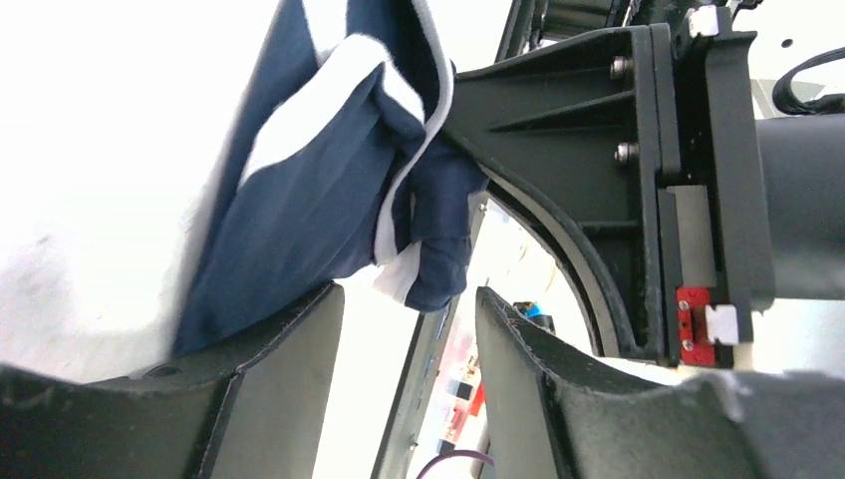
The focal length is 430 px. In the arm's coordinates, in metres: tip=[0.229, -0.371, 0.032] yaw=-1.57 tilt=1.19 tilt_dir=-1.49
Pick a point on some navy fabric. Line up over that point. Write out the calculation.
Navy fabric: pixel (291, 237)
Going straight down, the gripper lands at: (352, 275)
Gap right in the picture ≈ -0.023 m
Gap up in the picture ≈ 0.041 m
Picture right, in the arm's axes = (cos(yaw), sin(yaw)) = (cos(-1.57), sin(-1.57)) = (0.001, -1.000)
Picture up, in the arm's axes = (-sin(yaw), cos(yaw)) = (1.000, 0.001)
Move = gap right × picture right + gap up × picture up = -0.023 × (0.001, -1.000) + 0.041 × (1.000, 0.001) = (0.041, 0.023) m
Goal = tip + move = (0.229, -0.371) + (0.041, 0.023) = (0.270, -0.348) m
Distance to move = √(0.041² + 0.023²) = 0.047 m
Already lined up (within 0.02 m)? 0.047 ≥ 0.02, so no
